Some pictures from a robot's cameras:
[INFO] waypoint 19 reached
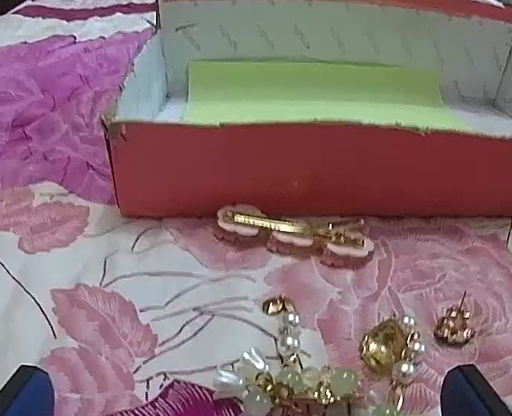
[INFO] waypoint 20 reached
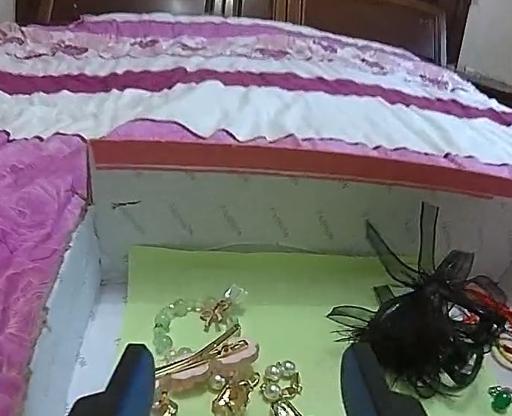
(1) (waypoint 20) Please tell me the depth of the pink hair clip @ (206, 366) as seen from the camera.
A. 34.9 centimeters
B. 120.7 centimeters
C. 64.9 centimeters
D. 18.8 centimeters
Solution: D
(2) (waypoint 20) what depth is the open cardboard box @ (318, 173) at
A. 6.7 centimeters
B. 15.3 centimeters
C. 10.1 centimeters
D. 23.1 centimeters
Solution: D
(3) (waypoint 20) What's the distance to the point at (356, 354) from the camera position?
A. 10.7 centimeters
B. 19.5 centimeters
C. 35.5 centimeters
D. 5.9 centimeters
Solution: A
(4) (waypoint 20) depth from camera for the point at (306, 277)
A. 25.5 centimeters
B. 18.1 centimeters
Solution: A
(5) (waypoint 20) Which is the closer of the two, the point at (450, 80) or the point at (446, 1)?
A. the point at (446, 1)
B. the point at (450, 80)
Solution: B
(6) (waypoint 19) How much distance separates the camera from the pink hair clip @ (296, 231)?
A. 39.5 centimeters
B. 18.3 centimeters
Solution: B
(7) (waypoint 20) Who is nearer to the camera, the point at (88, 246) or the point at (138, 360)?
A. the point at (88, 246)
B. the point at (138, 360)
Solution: B
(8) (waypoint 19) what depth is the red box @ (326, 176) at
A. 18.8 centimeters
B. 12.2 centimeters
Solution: A
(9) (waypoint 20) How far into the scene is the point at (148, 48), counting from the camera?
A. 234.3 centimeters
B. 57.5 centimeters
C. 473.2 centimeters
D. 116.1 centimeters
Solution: D
